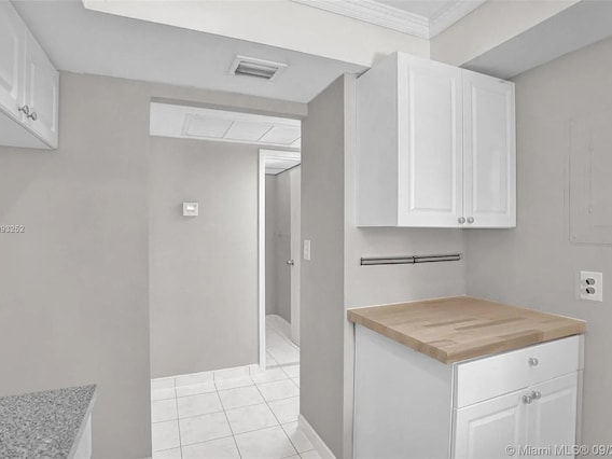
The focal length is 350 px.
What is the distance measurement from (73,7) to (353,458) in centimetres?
245

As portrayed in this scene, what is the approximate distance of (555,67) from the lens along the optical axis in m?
1.71

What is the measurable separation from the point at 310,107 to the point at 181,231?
1578 mm

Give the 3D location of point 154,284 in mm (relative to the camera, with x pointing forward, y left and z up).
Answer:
(2927, 1291, -473)

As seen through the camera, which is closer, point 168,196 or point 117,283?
point 117,283

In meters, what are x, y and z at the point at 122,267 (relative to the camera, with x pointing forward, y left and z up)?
(1.85, 0.99, -0.21)

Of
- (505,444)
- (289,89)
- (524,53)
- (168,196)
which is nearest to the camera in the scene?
(505,444)

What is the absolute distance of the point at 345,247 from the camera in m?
1.88

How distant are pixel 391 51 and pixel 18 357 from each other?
8.10ft

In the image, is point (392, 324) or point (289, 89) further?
point (289, 89)

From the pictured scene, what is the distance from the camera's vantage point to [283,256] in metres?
4.76

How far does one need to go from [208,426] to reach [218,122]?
2.21 m

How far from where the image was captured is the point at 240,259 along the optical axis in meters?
3.23

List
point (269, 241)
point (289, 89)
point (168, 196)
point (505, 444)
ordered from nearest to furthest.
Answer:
point (505, 444), point (289, 89), point (168, 196), point (269, 241)

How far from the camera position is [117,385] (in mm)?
1843

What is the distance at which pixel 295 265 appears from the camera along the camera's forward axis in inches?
161

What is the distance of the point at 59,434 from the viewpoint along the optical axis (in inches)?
29.9

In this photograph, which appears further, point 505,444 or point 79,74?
point 79,74

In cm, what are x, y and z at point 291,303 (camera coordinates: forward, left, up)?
(426, 18, -91)

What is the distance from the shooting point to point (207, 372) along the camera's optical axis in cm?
312

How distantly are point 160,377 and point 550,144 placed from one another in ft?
10.6

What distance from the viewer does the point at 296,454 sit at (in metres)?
2.14

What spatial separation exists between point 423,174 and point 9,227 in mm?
2029
